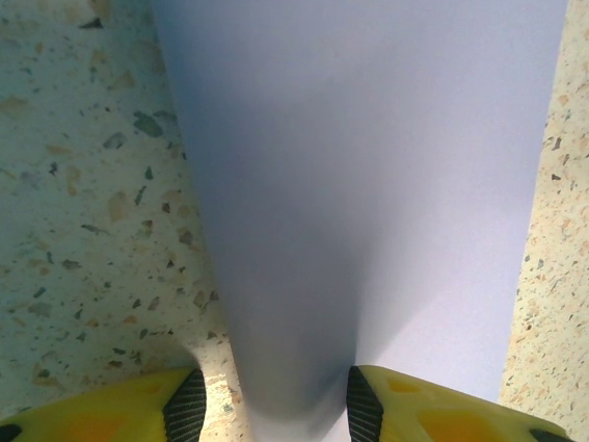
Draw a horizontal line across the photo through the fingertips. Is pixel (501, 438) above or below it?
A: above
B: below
B
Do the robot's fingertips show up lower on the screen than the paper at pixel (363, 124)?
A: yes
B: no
A
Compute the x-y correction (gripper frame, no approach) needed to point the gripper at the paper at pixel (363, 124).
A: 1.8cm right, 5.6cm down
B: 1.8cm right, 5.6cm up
B
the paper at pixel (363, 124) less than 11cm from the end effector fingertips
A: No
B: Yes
B
